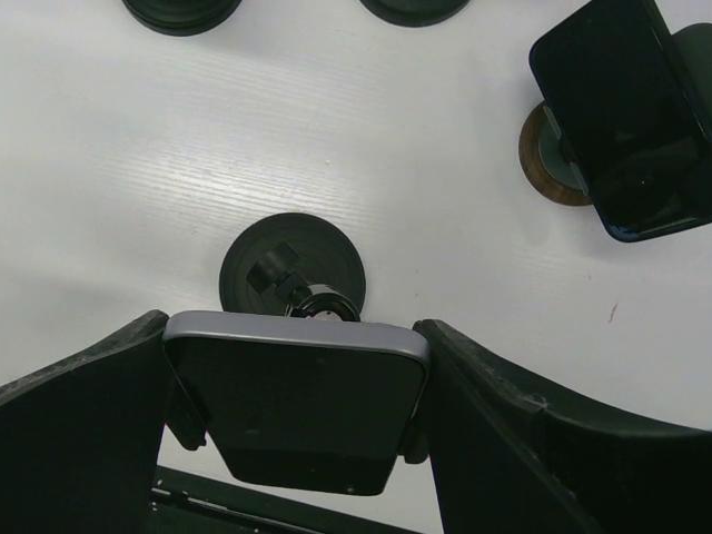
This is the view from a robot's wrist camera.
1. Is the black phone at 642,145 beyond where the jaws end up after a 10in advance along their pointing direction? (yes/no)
No
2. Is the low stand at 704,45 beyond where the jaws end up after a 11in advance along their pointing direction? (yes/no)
No
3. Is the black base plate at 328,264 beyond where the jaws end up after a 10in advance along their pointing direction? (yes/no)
No
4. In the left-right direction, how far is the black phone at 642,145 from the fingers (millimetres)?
From here, 210mm to the right.
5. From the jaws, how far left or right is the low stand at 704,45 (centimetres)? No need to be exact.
Estimate: 22cm to the right.
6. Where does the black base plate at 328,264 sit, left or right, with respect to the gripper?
Right, no doubt.
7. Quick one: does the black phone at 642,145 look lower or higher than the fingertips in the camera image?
In the camera image, the black phone at 642,145 appears higher than the fingertips.
